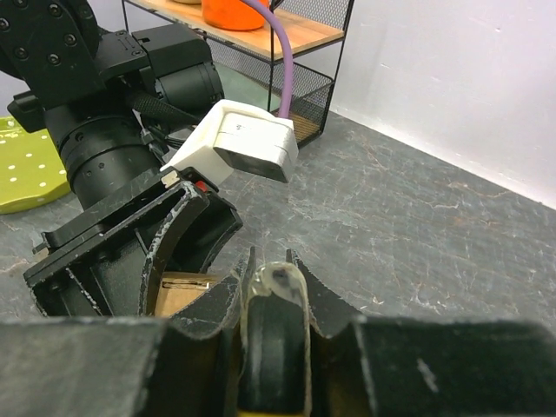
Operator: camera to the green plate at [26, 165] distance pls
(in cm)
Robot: 43.3 centimetres
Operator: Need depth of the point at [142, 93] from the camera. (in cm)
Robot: 22.8 centimetres
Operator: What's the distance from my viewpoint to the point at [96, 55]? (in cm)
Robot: 20.9 centimetres
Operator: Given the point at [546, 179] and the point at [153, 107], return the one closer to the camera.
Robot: the point at [153, 107]
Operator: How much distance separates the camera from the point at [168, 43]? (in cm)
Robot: 22.4 centimetres
